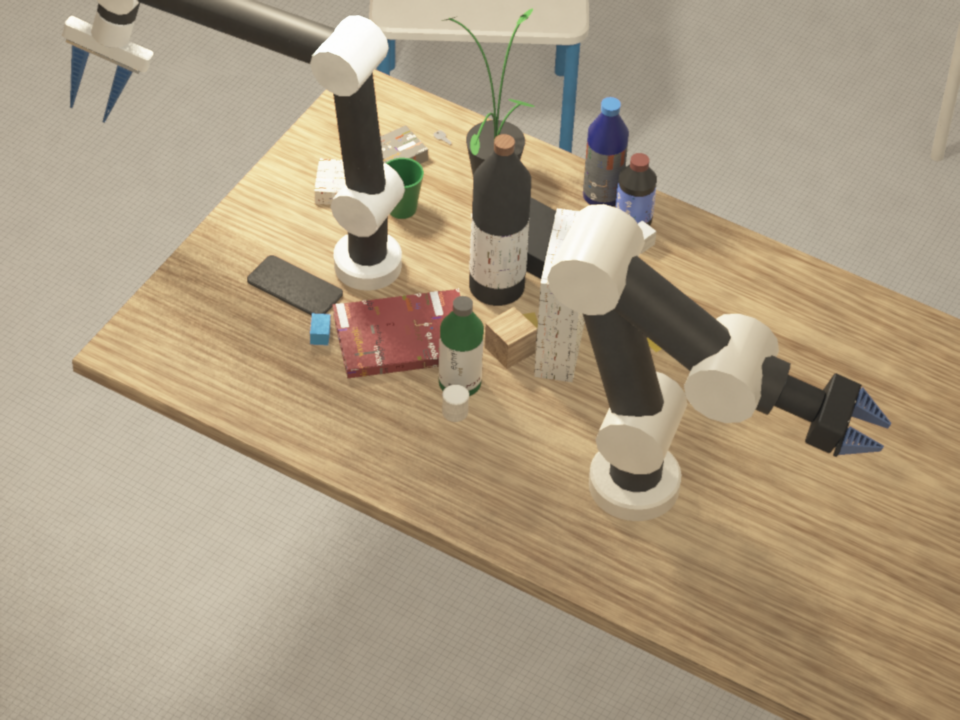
The distance between the lens and the bottle seen at column 605, row 155 is 420 centimeters.
The Euclidean distance from the book seen at column 392, row 332 to the cube seen at column 510, row 337 measures 19 centimeters.
A straight line from the bottle seen at column 605, row 155 to the point at column 382, row 22 would be 122 centimeters long.
